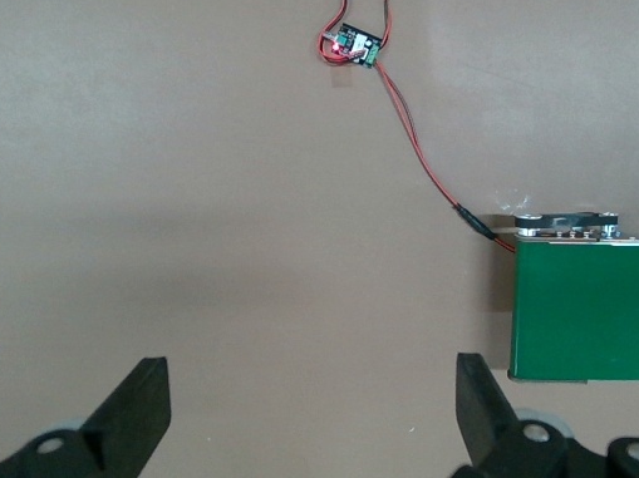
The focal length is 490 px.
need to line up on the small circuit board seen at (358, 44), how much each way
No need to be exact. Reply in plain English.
Move 23 mm to the right and 182 mm up to align with the small circuit board.
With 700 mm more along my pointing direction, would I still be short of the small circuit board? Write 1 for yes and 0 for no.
0
